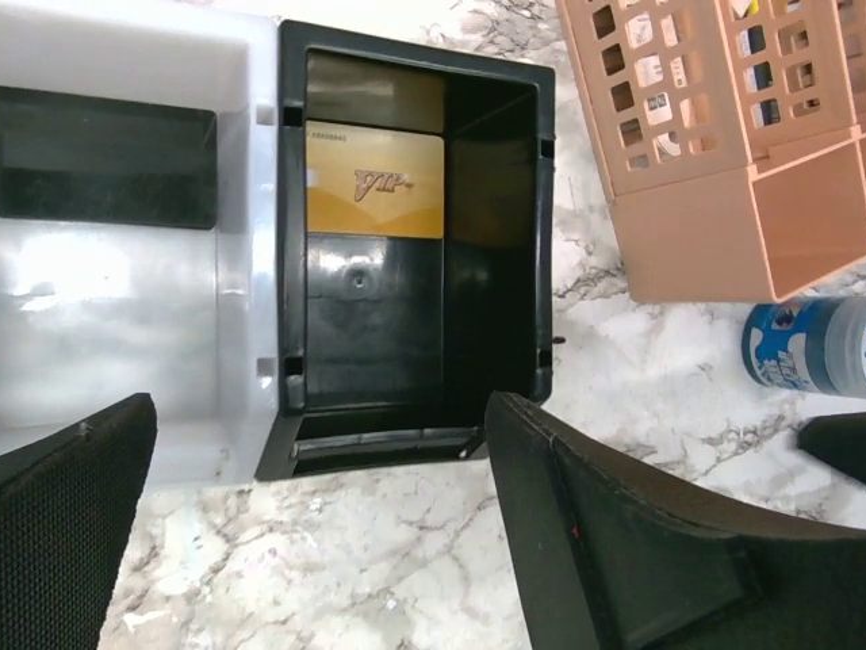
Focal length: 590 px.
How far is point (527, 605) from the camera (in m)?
0.121
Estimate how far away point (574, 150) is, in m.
0.349
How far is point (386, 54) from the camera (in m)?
0.220
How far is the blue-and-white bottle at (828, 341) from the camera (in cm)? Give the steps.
Real span ≈ 6.1 cm
Edges: (828, 297), (828, 394)
Apparent span = 394 - 297 = 97 px
Distance = focal length * real span / apparent span = 590 * 6.1 / 97 = 37.1 cm
